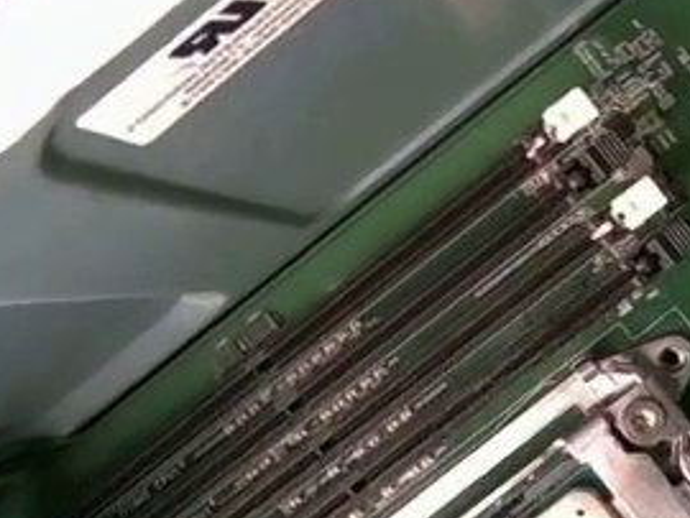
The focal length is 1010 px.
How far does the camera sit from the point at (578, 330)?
7.7 inches
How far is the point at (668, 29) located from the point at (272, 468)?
4.7 inches
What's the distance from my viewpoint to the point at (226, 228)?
6.3 inches
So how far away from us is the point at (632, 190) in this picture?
7.0 inches
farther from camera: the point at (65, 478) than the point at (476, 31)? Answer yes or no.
yes
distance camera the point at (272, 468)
8.2 inches
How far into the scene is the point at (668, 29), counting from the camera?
7.7 inches
